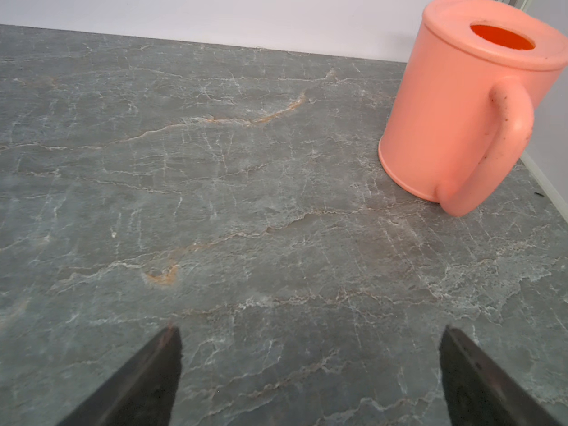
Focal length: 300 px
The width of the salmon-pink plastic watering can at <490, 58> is 0.091 m.
